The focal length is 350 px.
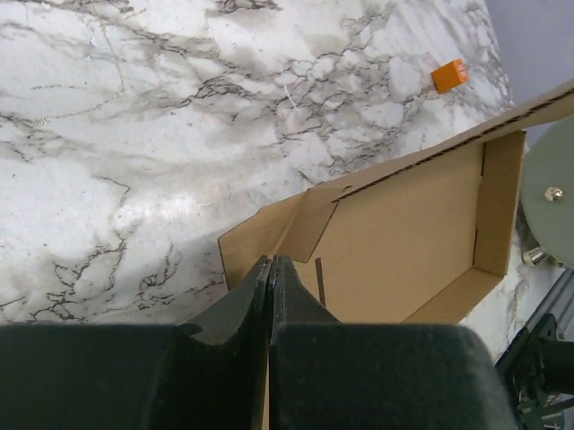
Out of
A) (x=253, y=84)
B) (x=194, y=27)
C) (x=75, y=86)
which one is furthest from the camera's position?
(x=253, y=84)

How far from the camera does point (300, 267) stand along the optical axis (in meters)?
0.205

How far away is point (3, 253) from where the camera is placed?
138 millimetres

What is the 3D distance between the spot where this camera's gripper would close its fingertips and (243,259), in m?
0.044

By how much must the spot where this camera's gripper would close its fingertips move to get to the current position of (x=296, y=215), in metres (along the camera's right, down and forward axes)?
(0.011, -0.021, 0.049)

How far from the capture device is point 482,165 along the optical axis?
298 millimetres

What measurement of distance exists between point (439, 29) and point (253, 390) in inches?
21.36

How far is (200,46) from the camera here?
21.7cm

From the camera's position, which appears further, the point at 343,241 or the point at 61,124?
the point at 343,241

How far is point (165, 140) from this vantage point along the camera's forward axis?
0.191 m

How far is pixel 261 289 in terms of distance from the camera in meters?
0.103

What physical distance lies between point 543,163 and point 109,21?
537 millimetres

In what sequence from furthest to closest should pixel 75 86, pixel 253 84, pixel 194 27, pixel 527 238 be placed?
pixel 527 238 > pixel 253 84 > pixel 194 27 > pixel 75 86

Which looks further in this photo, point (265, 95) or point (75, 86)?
point (265, 95)

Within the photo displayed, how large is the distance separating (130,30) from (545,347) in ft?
1.813

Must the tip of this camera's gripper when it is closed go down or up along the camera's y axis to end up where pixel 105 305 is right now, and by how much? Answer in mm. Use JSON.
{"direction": "down", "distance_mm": 21}

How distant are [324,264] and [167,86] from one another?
0.455 feet

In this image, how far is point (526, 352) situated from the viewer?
0.433m

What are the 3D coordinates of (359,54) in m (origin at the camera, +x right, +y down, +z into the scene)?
(0.065, -0.157, 0.332)

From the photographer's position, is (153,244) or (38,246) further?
(153,244)

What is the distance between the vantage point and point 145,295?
0.556ft

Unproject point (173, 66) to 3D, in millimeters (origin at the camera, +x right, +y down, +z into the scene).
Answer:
(-68, -89, 203)

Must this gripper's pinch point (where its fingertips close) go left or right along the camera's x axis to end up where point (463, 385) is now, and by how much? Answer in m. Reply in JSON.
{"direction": "right", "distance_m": 0.022}

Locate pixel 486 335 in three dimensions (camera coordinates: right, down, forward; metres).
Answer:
(0.219, 0.129, 0.388)

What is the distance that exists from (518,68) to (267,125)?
0.642 meters

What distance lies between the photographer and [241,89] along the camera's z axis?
0.761 feet

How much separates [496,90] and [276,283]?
62.8 centimetres
